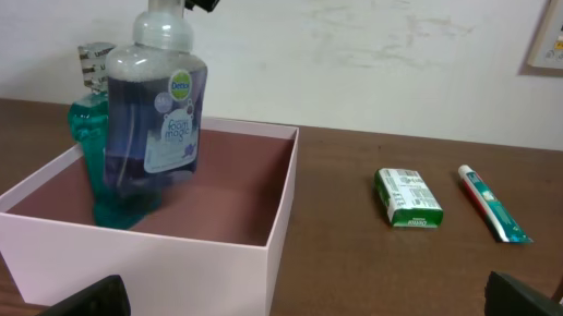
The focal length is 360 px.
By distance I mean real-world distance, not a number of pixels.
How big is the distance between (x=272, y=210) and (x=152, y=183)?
15.2cm

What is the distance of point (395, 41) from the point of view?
1.799ft

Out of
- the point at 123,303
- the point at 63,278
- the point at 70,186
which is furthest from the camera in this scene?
the point at 70,186

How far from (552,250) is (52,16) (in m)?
0.770

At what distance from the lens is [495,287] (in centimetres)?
8.6

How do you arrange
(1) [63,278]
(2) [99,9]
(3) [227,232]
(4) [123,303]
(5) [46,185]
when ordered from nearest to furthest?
(4) [123,303]
(1) [63,278]
(5) [46,185]
(3) [227,232]
(2) [99,9]

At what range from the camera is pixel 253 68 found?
59.2cm

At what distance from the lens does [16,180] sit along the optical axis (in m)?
0.434

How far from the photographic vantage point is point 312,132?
0.611 meters

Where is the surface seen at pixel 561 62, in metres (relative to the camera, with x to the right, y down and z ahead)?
(0.433, -0.148, 0.525)

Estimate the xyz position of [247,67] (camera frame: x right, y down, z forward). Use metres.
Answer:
(-0.056, -0.151, 0.593)

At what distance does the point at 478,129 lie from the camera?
606 mm

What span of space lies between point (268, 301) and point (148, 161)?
140mm

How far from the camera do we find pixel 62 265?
249mm

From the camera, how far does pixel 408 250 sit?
35.8 centimetres

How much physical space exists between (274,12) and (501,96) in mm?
397

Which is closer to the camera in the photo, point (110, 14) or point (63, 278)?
point (63, 278)

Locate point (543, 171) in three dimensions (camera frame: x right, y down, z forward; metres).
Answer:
(0.414, 0.021, 0.534)

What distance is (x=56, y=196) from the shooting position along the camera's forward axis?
0.974ft

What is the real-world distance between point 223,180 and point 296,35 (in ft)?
0.895

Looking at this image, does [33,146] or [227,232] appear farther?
[33,146]

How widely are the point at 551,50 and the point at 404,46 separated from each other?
0.220 m

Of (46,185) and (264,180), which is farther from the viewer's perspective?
(264,180)
